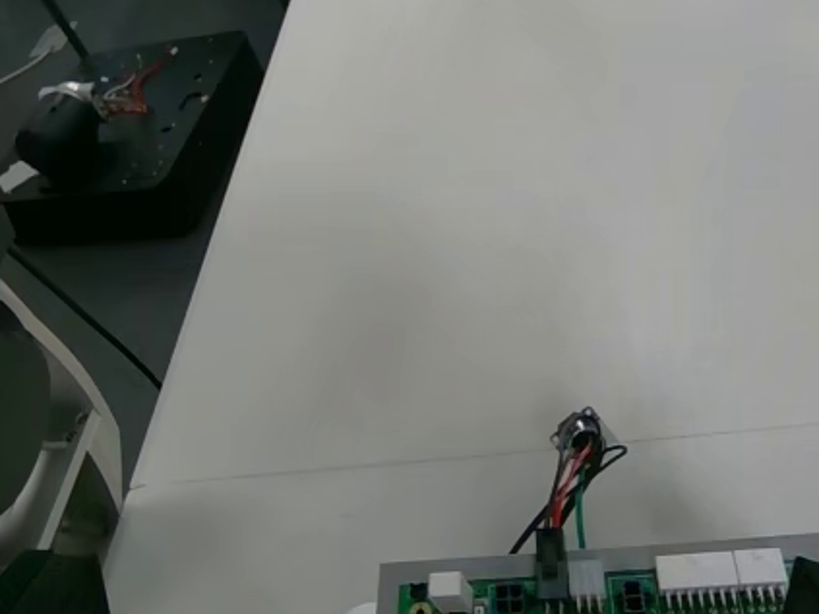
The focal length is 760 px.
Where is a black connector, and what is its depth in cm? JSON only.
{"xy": [550, 549], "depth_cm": 32.3}
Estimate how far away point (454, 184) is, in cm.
74.1
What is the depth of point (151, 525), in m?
0.558
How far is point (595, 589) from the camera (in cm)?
31.2
